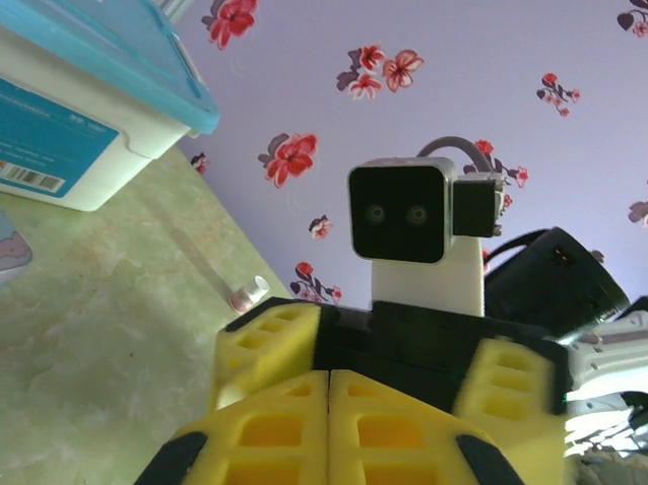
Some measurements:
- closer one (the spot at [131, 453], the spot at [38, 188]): The spot at [131, 453].
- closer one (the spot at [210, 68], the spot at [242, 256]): The spot at [242, 256].
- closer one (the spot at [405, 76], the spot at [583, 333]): The spot at [583, 333].
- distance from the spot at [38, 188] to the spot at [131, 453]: 25cm.
